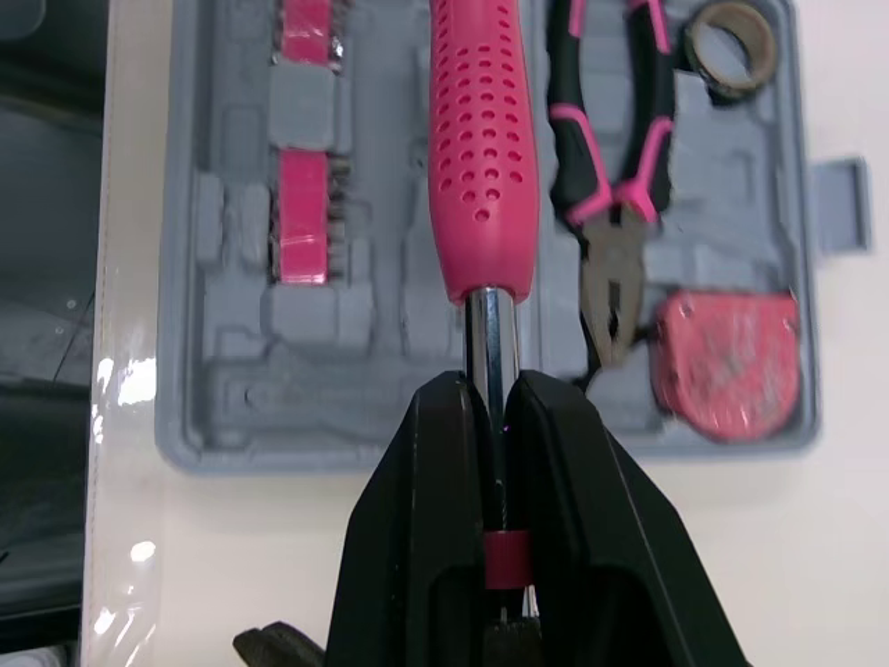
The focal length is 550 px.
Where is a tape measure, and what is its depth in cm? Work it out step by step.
Position in the image: (729, 364)
Opposite edges: (725, 291), (725, 441)
Span in the image = 441 - 291 = 150 px
Real span ~ 5.5 cm
Depth = focal length * real span / span in the image = 550 * 5.5 / 150 = 20.2 cm
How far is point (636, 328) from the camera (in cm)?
20.4
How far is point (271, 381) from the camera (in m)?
0.182
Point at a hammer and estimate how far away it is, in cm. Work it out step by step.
Position in the image: (481, 153)
Opposite edges: (443, 268), (534, 264)
Span in the image = sqrt((534 - 443)**2 + (268 - 264)**2) = 91 px
Real span ~ 1.8 cm
Depth = focal length * real span / span in the image = 550 * 1.8 / 91 = 10.9 cm
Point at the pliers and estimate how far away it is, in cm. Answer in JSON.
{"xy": [613, 270], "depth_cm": 19.9}
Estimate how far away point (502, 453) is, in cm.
8.6
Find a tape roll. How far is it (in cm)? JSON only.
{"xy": [732, 39], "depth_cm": 22.5}
